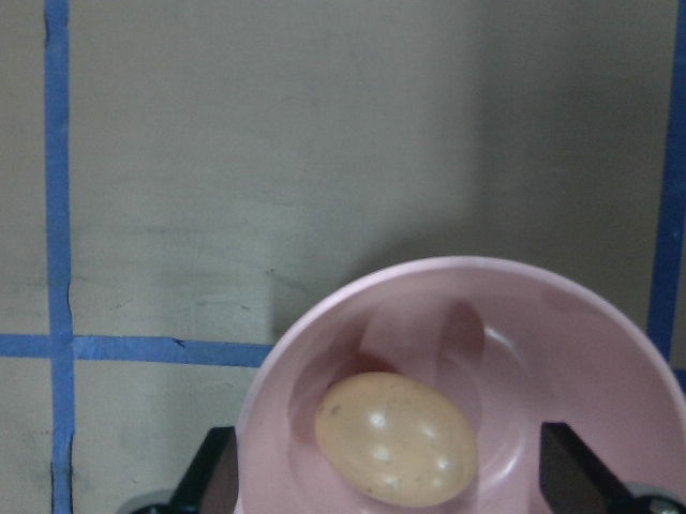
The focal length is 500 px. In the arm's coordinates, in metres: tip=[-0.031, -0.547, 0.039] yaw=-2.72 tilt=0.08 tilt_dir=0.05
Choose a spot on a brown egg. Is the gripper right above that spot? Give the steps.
Brown egg: at (391, 434)
Spot straight below the gripper: (384, 426)
Gap right in the picture: about 0.003 m
Gap up in the picture: about -0.003 m
Picture right, in the arm's axes = (cos(yaw), sin(yaw)) = (cos(-2.72), sin(-2.72)) = (-0.912, -0.409)
Picture up, in the arm's axes = (-sin(yaw), cos(yaw)) = (0.409, -0.912)
Move = gap right * picture right + gap up * picture up = 0.003 * (-0.912, -0.409) + (-0.003) * (0.409, -0.912) = (-0.004, 0.002) m
New position = tip + move = (-0.031, -0.547) + (-0.004, 0.002) = (-0.035, -0.545) m
Length of the move = sqrt((-0.004)^2 + 0.002^2) = 0.004 m
Lined up (within 0.02 m)? 0.004 < 0.02, so yes
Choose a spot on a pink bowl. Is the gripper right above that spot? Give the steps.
Pink bowl: at (518, 343)
Spot straight below the gripper: (384, 426)
Gap right in the picture: about 0.050 m
Gap up in the picture: about 0.024 m
Picture right, in the arm's axes = (cos(yaw), sin(yaw)) = (cos(-2.72), sin(-2.72)) = (-0.912, -0.409)
Picture up, in the arm's axes = (-sin(yaw), cos(yaw)) = (0.409, -0.912)
Move = gap right * picture right + gap up * picture up = 0.050 * (-0.912, -0.409) + 0.024 * (0.409, -0.912) = (-0.036, -0.042) m
New position = tip + move = (-0.031, -0.547) + (-0.036, -0.042) = (-0.067, -0.589) m
Length of the move = sqrt((-0.036)^2 + (-0.042)^2) = 0.055 m
Lined up (within 0.02 m)? 0.055 >= 0.02, so no
